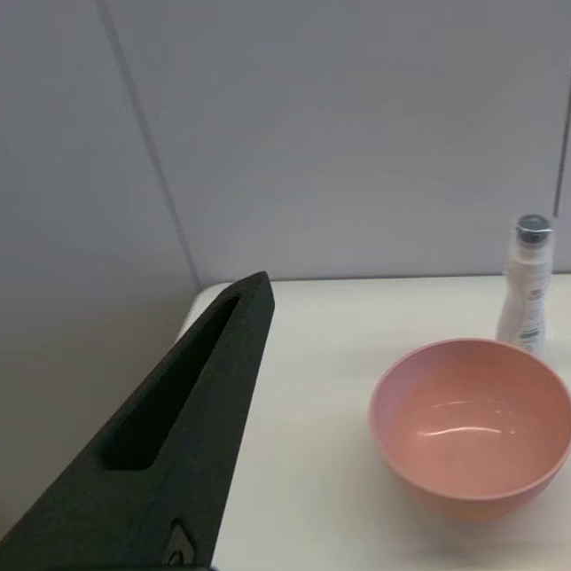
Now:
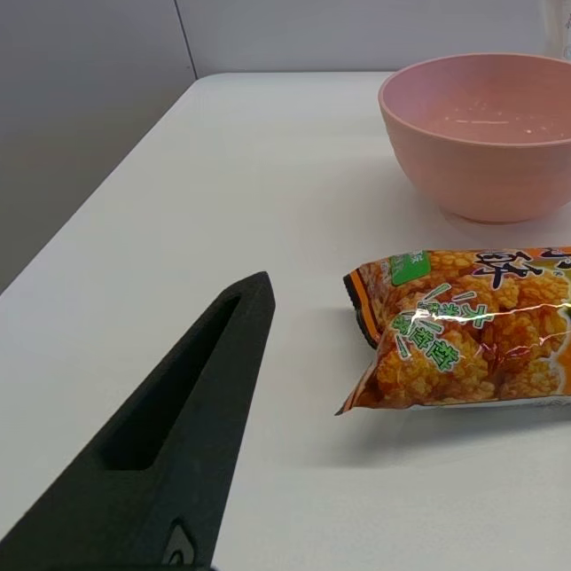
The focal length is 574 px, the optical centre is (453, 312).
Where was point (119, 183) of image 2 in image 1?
hidden
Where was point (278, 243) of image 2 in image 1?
[287, 535]
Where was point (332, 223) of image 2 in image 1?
[332, 507]
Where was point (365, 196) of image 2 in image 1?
[358, 467]
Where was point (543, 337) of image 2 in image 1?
out of view
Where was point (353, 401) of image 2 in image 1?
out of view
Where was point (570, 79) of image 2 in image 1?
[531, 370]
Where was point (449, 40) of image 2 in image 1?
[427, 254]
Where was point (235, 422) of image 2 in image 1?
on the gripper
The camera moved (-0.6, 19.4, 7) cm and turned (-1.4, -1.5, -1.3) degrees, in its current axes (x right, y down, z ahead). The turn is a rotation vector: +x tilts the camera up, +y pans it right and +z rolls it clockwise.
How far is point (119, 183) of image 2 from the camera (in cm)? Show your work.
Match in image 1: hidden, so can't triangulate
Depth ~ 41.3 cm
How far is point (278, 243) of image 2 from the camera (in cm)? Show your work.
Match in image 1: (287, 535)
Lens distortion: small
Without the rotation = (287, 535) rotated by (1.4, 1.5, 1.3) degrees = (300, 514)
Parallax in y = 514 - 243 = 271 px
Pixels from centre = 514 - 312 = 202 px
Depth = (focal length * move down - pixels from centre * move ahead) / parallax = (574 * 19.4 - 202 * 7) / 271 = (11135.6 - 1414) / 271 = 9721.6 / 271 = 35.9 cm
